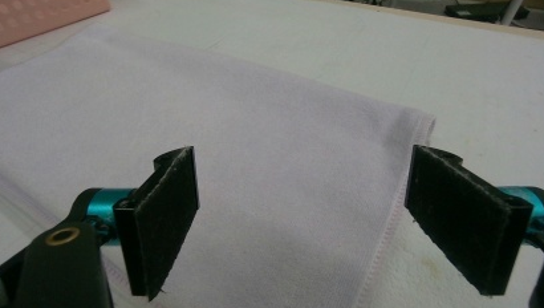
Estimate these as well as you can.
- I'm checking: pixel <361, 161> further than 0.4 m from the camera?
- No.
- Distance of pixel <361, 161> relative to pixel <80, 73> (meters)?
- Roughly 0.290 m.
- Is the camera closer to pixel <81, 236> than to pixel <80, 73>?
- Yes.
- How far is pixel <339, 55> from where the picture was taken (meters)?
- Roughly 0.296 m.
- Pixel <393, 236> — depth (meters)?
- Roughly 0.157 m.
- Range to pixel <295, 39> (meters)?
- Roughly 0.325 m.
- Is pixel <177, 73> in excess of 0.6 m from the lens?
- No.
